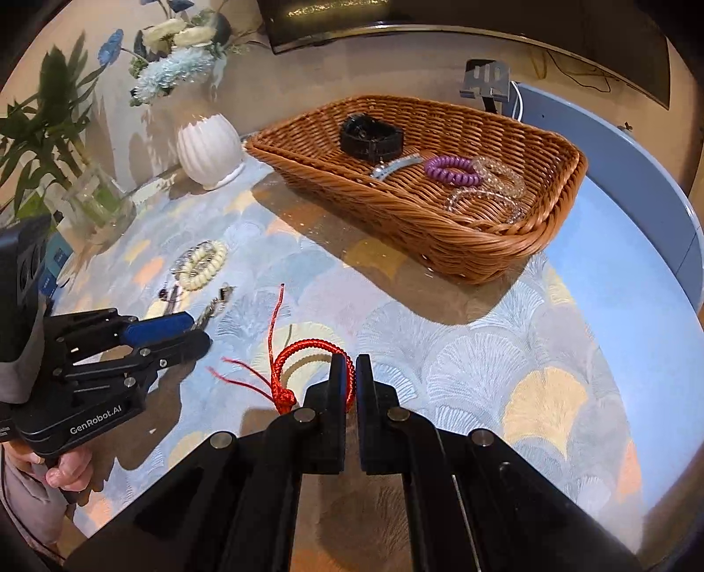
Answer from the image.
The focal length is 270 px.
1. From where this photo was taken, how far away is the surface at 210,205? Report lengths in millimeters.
around 311 mm
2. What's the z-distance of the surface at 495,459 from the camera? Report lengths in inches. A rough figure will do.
around 2 in
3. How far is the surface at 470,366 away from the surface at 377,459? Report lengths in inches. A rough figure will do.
around 3 in
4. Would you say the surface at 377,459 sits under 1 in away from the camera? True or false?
false
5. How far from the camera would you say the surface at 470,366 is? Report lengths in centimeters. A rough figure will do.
around 13 cm
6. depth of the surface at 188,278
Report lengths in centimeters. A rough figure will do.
around 22 cm
